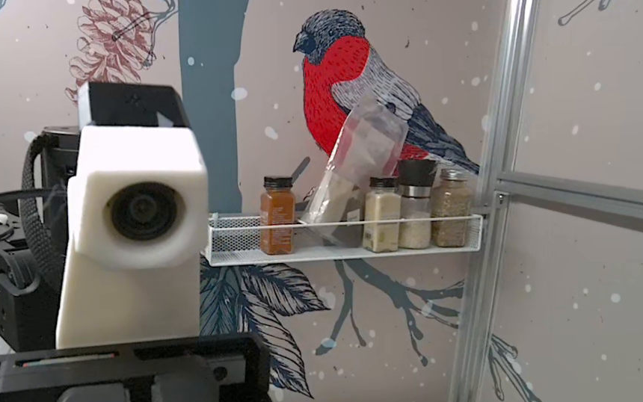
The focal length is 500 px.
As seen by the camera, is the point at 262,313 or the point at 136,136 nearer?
the point at 136,136

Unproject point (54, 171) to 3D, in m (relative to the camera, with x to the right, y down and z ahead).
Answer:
(-0.135, -0.014, 0.237)

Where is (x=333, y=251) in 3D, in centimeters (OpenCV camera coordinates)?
(1.3, 7.6, 78.6)

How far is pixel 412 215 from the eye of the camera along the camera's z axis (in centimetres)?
82.3

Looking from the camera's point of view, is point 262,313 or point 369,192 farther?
point 262,313

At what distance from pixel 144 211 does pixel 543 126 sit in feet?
2.886

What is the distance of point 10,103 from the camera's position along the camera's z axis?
2.081ft

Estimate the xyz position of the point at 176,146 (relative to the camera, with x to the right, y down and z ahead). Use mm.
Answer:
(-39, -13, 132)

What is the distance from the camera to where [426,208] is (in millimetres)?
836

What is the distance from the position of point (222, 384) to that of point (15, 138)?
616 mm

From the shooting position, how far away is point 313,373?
3.001ft

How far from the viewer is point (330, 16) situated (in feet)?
2.694

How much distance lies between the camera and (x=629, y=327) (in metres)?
0.801

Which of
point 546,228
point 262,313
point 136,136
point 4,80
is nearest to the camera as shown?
point 136,136

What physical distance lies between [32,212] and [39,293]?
41mm

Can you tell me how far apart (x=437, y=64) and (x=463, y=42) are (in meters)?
0.052

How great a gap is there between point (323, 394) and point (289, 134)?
17.78 inches

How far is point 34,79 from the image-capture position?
2.120ft

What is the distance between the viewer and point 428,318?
99.9cm

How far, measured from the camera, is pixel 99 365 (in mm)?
155

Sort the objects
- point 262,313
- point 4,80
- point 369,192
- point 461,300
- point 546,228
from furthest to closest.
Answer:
point 461,300 > point 546,228 > point 262,313 > point 369,192 > point 4,80

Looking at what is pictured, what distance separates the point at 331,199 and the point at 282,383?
349 millimetres

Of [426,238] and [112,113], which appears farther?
[426,238]
